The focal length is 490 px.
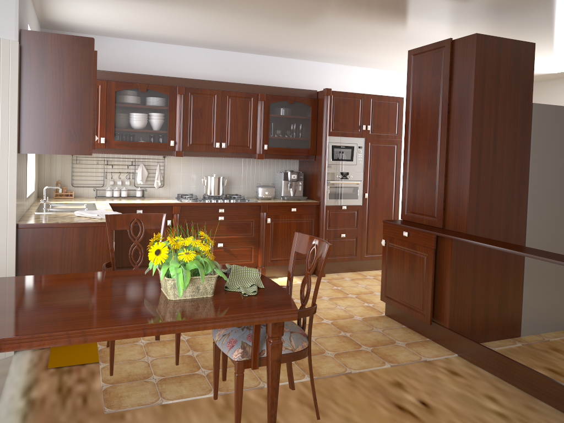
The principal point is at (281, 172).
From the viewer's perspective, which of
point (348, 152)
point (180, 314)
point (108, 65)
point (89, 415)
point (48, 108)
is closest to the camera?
point (180, 314)

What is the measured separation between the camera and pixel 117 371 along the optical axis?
2855 mm

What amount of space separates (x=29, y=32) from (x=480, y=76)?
300 cm

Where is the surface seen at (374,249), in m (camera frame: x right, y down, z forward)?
(1.06, 0.89, 5.62)

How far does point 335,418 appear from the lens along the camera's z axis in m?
2.44

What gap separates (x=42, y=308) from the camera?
1.64 m

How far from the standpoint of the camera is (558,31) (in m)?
4.16

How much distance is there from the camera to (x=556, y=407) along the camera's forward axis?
2.60 m

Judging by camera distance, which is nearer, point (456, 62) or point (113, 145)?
point (456, 62)

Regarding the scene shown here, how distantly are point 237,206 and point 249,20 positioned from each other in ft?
5.99

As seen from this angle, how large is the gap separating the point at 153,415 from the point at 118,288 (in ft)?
2.95

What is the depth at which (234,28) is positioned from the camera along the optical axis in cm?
446

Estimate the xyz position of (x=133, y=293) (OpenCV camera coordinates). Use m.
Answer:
(-0.56, 0.46, 1.85)

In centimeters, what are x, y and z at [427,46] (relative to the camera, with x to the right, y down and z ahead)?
(113, -98, 379)

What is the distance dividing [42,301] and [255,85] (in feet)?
12.2

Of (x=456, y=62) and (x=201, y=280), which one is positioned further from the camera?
(x=456, y=62)

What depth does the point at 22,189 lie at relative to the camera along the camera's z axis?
339 cm

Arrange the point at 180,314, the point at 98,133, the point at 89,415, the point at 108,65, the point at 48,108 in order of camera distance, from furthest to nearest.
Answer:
1. the point at 108,65
2. the point at 98,133
3. the point at 48,108
4. the point at 89,415
5. the point at 180,314

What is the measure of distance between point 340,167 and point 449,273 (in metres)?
2.22

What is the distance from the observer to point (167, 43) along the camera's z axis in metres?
5.17

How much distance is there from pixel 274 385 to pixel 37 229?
209 centimetres

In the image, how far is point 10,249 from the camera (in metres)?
3.00

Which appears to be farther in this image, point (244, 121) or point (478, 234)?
point (244, 121)
